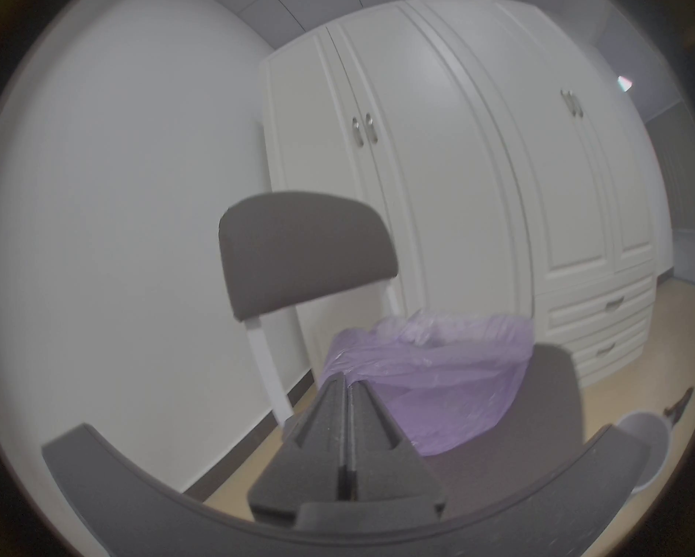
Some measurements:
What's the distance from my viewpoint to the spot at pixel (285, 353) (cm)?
About 88.1 cm.

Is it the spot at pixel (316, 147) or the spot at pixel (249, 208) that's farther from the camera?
The spot at pixel (316, 147).

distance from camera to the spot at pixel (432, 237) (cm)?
About 51.0 cm.

